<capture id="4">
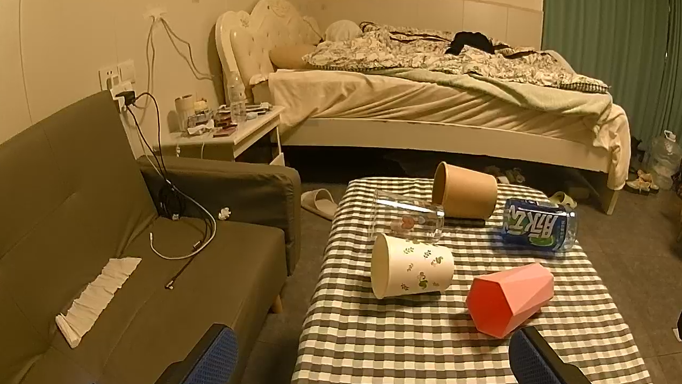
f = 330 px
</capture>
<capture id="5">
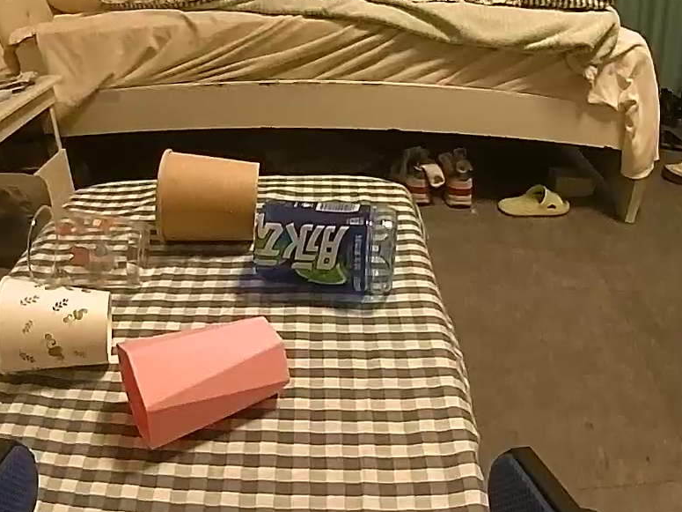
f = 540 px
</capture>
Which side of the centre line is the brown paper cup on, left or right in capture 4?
right
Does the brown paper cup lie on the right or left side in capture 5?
left
